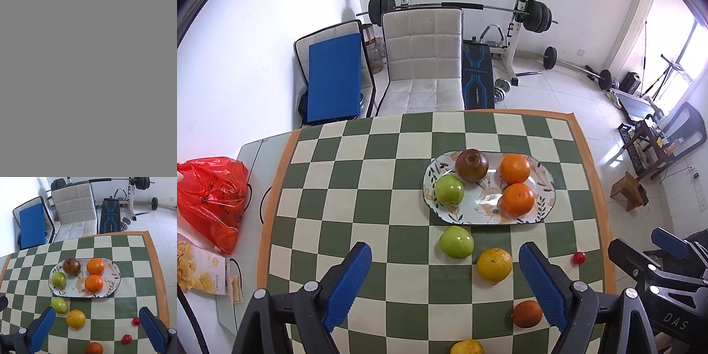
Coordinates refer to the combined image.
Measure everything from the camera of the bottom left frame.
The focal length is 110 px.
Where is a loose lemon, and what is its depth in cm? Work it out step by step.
Location: (76, 319)
Edge pixels: (66, 314), (85, 323)
Span in the image = √((85 - 66)² + (323 - 314)²) = 21 px
Real span ≈ 6.1 cm
Distance = focal length × real span / span in the image = 110 × 6.1 / 21 = 32.0 cm
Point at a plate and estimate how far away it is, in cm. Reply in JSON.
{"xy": [116, 279], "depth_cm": 38.3}
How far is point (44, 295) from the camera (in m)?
0.411
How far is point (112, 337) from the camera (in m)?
0.318
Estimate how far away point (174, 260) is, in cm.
118.5
